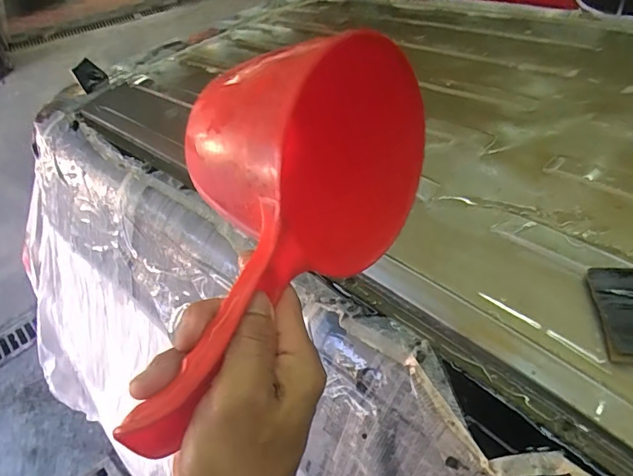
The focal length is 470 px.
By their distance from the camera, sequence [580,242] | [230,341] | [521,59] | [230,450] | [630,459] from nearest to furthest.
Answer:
1. [230,450]
2. [230,341]
3. [630,459]
4. [580,242]
5. [521,59]

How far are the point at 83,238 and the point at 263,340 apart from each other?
0.935 metres

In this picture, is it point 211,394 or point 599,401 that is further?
point 599,401

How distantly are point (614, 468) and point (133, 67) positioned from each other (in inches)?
57.14

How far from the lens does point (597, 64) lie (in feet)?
3.052

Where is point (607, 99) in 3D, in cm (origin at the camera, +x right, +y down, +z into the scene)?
(50.7, -24.0, 82.1)

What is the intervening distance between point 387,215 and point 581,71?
783 millimetres

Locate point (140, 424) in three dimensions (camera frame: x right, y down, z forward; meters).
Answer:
(-0.077, 0.082, 0.206)

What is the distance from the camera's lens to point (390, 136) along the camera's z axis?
1.108ft

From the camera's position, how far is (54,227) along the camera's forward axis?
1.189m

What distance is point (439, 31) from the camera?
3.786ft

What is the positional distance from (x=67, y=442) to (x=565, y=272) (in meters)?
2.414

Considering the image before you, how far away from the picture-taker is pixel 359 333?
0.559 meters

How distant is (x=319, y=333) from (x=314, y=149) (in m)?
0.352

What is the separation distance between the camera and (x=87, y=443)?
222.1 cm

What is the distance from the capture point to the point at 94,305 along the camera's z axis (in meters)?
1.077

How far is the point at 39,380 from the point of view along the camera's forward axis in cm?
246.2

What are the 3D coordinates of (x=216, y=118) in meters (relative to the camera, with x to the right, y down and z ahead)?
(-0.065, -0.078, 0.306)

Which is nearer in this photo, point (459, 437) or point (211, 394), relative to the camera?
point (211, 394)

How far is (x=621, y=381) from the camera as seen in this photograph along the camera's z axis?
47.3cm

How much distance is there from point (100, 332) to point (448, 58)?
99.5cm

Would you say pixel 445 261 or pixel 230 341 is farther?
pixel 445 261

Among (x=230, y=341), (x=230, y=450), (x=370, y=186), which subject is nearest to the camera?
(x=230, y=450)
